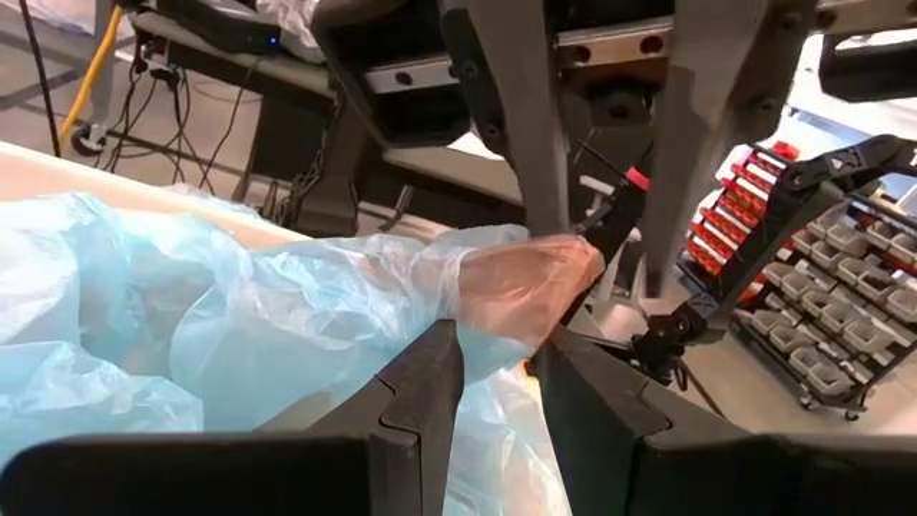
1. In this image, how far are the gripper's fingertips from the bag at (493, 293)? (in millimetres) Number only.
13
